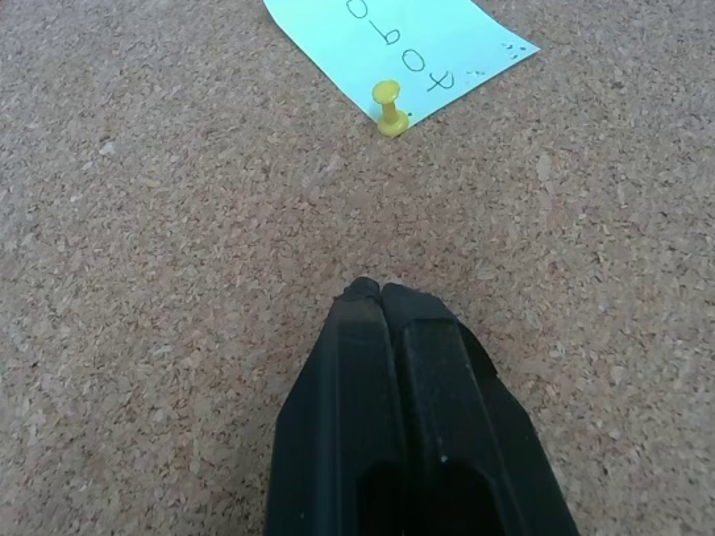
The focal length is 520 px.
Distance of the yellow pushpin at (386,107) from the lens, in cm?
12.3 centimetres, roughly.
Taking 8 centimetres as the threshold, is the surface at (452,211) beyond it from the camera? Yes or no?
yes
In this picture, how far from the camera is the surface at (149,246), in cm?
11.7 centimetres, roughly.
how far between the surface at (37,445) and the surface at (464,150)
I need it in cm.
Best guess: 11.1 centimetres.
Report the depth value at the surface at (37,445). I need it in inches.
It's roughly 3.8 inches from the lens.
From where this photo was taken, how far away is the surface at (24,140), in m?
Around 0.138 metres.
